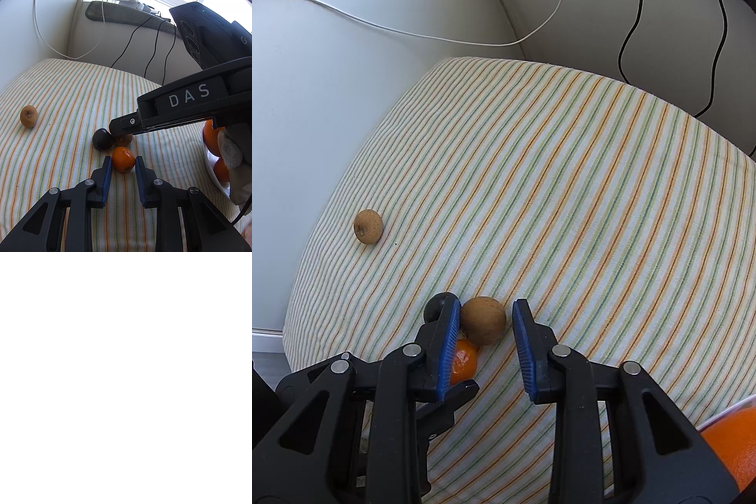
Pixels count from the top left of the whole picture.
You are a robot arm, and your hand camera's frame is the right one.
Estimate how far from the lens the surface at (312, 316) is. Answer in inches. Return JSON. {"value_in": 6.8}
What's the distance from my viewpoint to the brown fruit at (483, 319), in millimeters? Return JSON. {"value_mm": 116}
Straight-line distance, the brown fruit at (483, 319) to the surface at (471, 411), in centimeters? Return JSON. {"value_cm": 5.9}
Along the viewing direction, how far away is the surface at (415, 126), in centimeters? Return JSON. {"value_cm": 18.4}
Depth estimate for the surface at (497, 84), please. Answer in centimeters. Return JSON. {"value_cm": 16.7}
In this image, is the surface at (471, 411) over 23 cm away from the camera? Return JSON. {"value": false}
